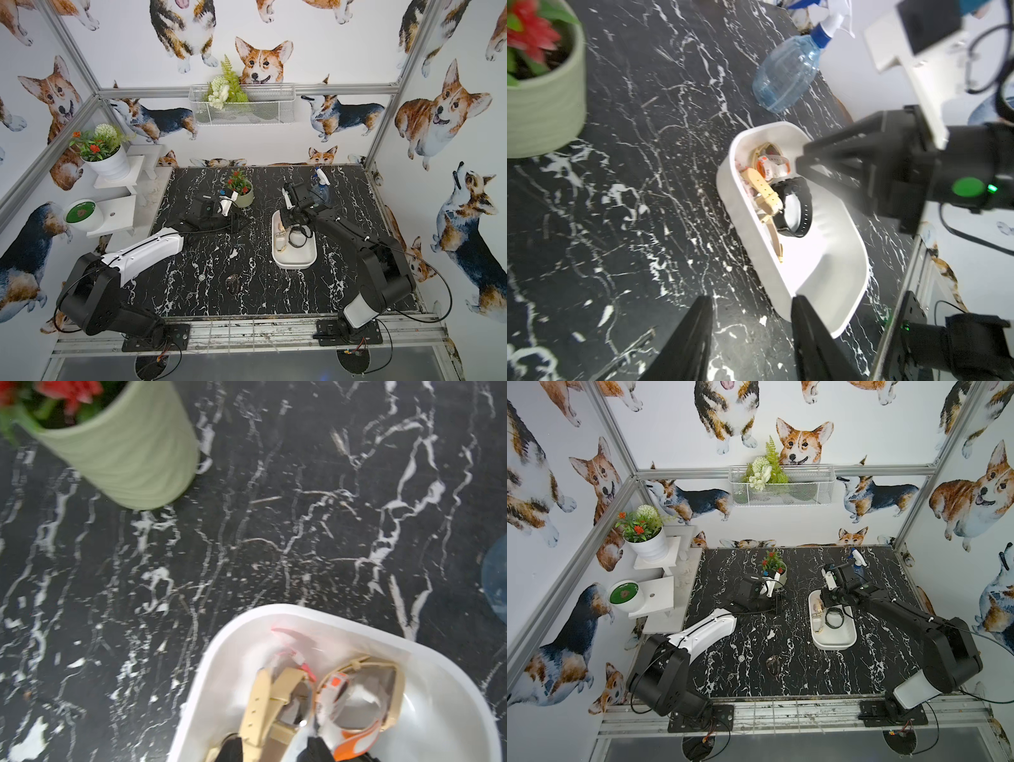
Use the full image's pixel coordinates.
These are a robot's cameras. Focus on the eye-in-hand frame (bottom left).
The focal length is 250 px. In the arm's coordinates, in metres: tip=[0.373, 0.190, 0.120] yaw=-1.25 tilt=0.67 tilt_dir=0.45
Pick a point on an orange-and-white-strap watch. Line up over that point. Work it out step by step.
Orange-and-white-strap watch: pixel (350, 740)
Spot straight below the gripper: (296, 710)
Error right in the picture ≈ 0.034 m
Error up in the picture ≈ -0.014 m
Picture right, in the arm's axes = (cos(yaw), sin(yaw)) = (cos(-1.25), sin(-1.25)) = (0.315, -0.949)
Picture up, in the arm's axes = (-sin(yaw), cos(yaw)) = (0.949, 0.315)
Move = error right × picture right + error up × picture up = 0.034 × (0.315, -0.949) + (-0.014) × (0.949, 0.315) = (-0.003, -0.037) m
New position = tip + move = (0.373, 0.190) + (-0.003, -0.037) = (0.370, 0.153) m
Distance to move = √((-0.003)² + (-0.037)²) = 0.037 m
Lined up already (within 0.02 m)? 0.037 ≥ 0.02, so no
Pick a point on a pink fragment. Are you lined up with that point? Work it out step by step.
Pink fragment: pixel (305, 668)
Spot straight below the gripper: (296, 710)
Error right in the picture ≈ 0.007 m
Error up in the picture ≈ 0.027 m
Picture right, in the arm's axes = (cos(yaw), sin(yaw)) = (cos(-1.25), sin(-1.25)) = (0.315, -0.949)
Picture up, in the arm's axes = (-sin(yaw), cos(yaw)) = (0.949, 0.315)
Move = error right × picture right + error up × picture up = 0.007 × (0.315, -0.949) + 0.027 × (0.949, 0.315) = (0.028, 0.002) m
New position = tip + move = (0.373, 0.190) + (0.028, 0.002) = (0.401, 0.192) m
Distance to move = √(0.028² + 0.002²) = 0.028 m
Lined up (within 0.02 m)? 0.028 ≥ 0.02, so no
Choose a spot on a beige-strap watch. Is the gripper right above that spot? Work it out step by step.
Beige-strap watch: pixel (261, 710)
Spot straight below the gripper: (296, 710)
Error right in the picture ≈ -0.020 m
Error up in the picture ≈ 0.004 m
Picture right, in the arm's axes = (cos(yaw), sin(yaw)) = (cos(-1.25), sin(-1.25)) = (0.315, -0.949)
Picture up, in the arm's axes = (-sin(yaw), cos(yaw)) = (0.949, 0.315)
Move = error right × picture right + error up × picture up = -0.020 × (0.315, -0.949) + 0.004 × (0.949, 0.315) = (-0.003, 0.020) m
New position = tip + move = (0.373, 0.190) + (-0.003, 0.020) = (0.370, 0.210) m
Distance to move = √((-0.003)² + 0.020²) = 0.02022 m
Lined up (within 0.02 m)? 0.02022 ≥ 0.02, so no
